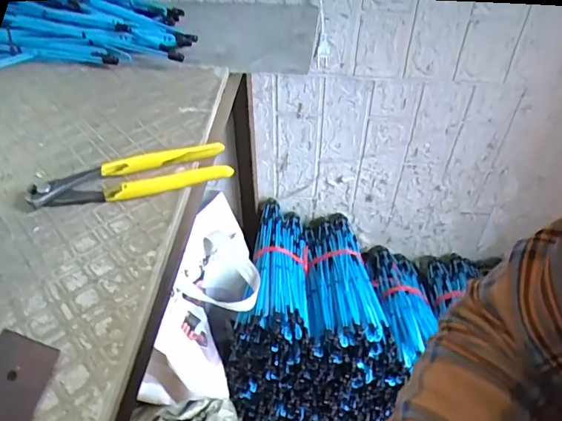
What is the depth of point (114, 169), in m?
0.40
